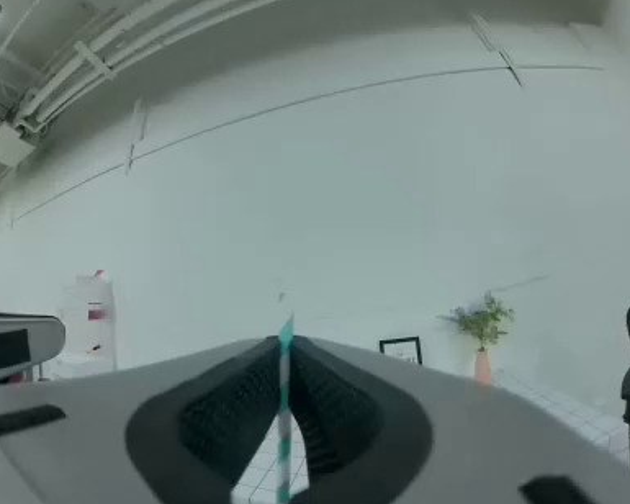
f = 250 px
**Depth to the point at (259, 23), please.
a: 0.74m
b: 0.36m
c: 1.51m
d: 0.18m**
c

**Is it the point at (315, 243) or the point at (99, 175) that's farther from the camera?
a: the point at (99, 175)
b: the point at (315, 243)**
a

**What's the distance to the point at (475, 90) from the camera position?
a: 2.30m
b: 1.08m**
b

